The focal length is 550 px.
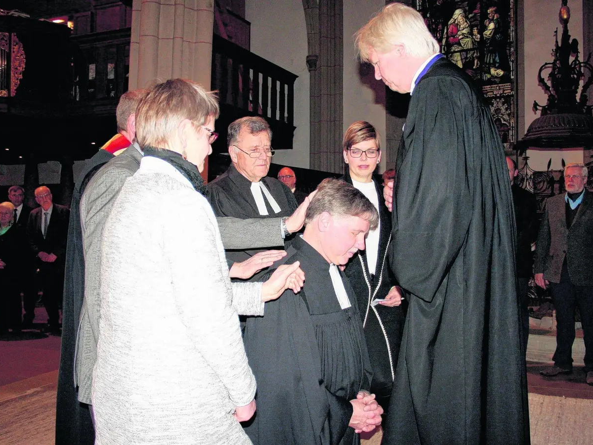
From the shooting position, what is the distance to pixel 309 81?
13.1m

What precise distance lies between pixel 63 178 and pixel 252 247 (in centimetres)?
1063

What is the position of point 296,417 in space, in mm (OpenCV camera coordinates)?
(0, 661, 1856)

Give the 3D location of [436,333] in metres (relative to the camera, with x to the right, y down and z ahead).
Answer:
(0.44, 0.35, 1.72)

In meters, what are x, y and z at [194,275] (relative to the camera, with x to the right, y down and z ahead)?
(-0.25, 0.13, 1.38)

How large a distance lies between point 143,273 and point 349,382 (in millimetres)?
1008

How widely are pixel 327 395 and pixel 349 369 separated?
19cm

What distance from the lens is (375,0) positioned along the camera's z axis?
12397 mm

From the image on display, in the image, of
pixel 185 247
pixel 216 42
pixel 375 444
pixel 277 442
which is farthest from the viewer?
pixel 216 42

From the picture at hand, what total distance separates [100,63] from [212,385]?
29.5 ft

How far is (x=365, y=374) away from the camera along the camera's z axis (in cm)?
226

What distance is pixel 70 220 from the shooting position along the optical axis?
2.54 m

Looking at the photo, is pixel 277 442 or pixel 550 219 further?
pixel 550 219

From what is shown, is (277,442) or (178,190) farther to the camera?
(277,442)

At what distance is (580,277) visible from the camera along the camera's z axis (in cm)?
502

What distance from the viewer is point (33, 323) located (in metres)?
8.14

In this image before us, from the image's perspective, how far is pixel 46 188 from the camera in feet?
25.0

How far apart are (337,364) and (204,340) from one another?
79cm

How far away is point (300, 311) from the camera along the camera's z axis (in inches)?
77.9

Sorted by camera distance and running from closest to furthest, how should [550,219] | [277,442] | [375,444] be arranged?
[277,442]
[375,444]
[550,219]

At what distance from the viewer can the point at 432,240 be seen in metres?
1.66

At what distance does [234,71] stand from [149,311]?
9.61 meters

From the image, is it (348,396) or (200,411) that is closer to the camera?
(200,411)
